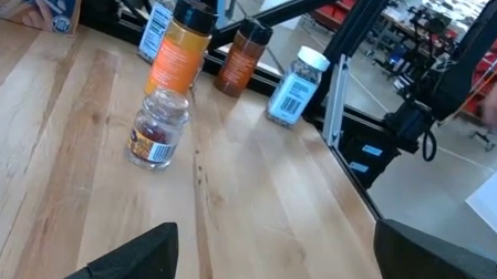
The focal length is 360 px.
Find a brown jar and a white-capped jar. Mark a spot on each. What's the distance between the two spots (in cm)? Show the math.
Brown jar: at (252, 37), depth ≈ 48.0 cm
White-capped jar: at (299, 82), depth ≈ 48.1 cm
Gap in the image plane ≈ 8.7 cm
Depth gap = 48.1 − 48.0 = 0.1 cm
Distance = √(gap in the image plane² + depth gap²) = √(8.7² + 0.1²) = 8.7 cm
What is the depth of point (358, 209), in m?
0.430
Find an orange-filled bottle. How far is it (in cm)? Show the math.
Location: (178, 59)
Opposite edges: (161, 42), (201, 58)
Span in the image = √((201 − 161)² + (58 − 42)²) = 43 px
Physical span ≈ 4.5 cm
Depth = focal length × physical span / span in the image = 360 × 4.5 / 43 = 37.7 cm
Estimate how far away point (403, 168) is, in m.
2.808
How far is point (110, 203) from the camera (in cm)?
25.6
